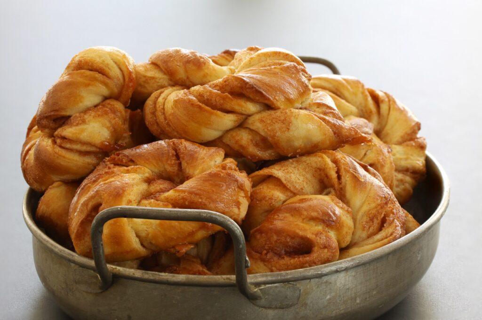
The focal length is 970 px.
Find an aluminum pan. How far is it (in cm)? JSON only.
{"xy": [254, 279], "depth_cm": 57.7}
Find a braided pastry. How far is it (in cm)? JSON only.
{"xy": [252, 110], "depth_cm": 65.8}
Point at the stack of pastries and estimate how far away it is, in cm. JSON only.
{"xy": [220, 159], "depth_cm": 63.5}
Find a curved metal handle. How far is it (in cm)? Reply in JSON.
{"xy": [172, 216], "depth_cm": 55.6}
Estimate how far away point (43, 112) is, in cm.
66.3
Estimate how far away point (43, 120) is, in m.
0.664
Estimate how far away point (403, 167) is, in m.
0.756
